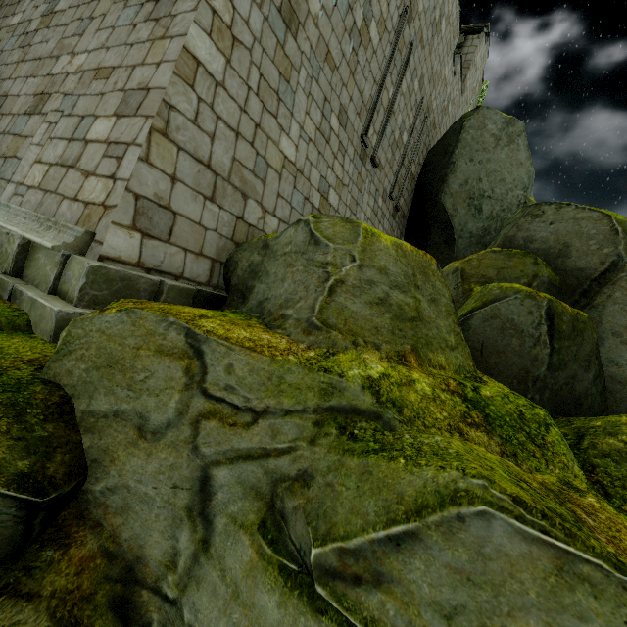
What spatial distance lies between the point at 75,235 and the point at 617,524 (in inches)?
164

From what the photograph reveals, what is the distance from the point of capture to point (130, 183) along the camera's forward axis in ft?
10.3

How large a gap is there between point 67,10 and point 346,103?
5.22m

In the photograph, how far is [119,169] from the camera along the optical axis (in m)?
3.24

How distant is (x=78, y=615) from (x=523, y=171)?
570 inches

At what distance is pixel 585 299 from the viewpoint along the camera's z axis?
4328mm

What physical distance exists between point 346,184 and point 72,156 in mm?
5538

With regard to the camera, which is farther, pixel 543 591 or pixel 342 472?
pixel 342 472

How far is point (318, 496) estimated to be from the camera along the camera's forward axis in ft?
4.24

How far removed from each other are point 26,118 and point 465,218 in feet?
38.2

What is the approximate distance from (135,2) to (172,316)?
5.11 metres

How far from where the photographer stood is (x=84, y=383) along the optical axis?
5.91ft

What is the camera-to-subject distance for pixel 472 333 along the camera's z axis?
3307mm

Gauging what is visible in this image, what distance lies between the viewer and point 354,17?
6.38 m

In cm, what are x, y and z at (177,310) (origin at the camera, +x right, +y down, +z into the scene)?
(-101, -3, 234)

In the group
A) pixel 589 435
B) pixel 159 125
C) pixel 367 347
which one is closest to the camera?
pixel 367 347

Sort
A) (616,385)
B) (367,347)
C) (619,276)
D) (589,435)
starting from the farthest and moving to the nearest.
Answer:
(619,276) → (616,385) → (589,435) → (367,347)

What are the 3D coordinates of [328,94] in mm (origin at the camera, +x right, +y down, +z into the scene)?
(308, -4436, 6352)

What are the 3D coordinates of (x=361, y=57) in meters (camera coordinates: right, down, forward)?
(1.06, -5.74, 7.02)

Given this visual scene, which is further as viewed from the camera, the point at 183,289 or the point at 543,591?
the point at 183,289

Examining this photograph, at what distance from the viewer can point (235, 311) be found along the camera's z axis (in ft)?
11.8

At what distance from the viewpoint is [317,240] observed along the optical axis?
2604 millimetres
